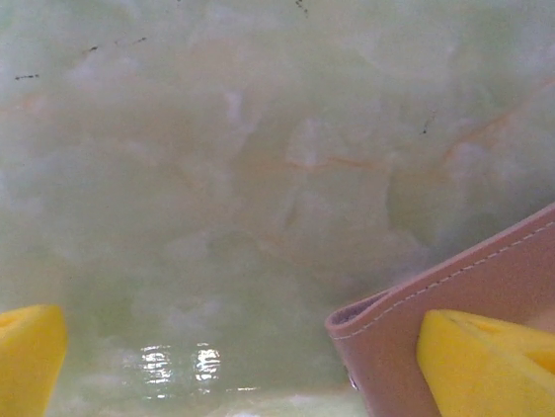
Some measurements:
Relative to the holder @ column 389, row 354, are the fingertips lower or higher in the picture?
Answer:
The fingertips are higher in the picture.
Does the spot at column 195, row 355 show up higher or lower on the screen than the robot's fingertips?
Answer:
The spot at column 195, row 355 is lower in the shot.
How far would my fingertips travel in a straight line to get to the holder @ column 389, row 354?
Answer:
Around 3.8 cm to the holder @ column 389, row 354.
